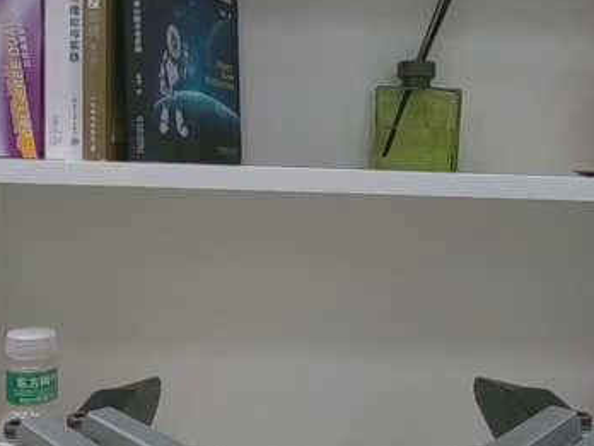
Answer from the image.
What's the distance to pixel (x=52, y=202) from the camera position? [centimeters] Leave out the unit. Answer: 74
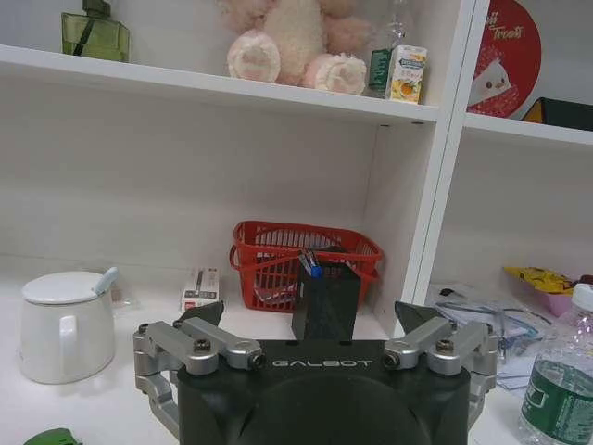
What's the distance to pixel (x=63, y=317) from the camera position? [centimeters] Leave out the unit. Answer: 37
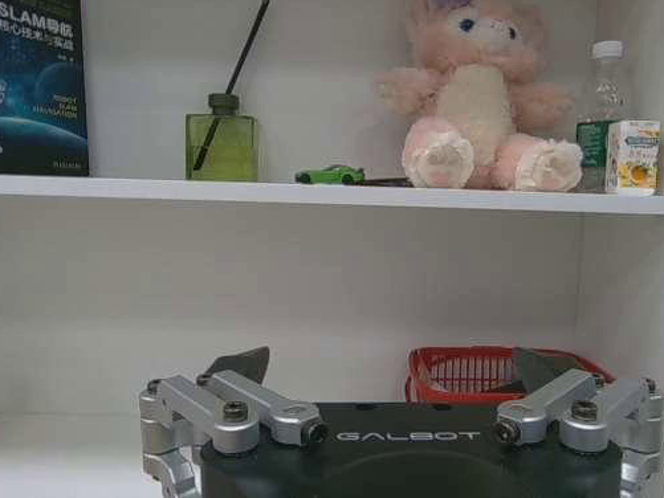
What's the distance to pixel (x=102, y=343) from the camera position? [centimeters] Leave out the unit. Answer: 78
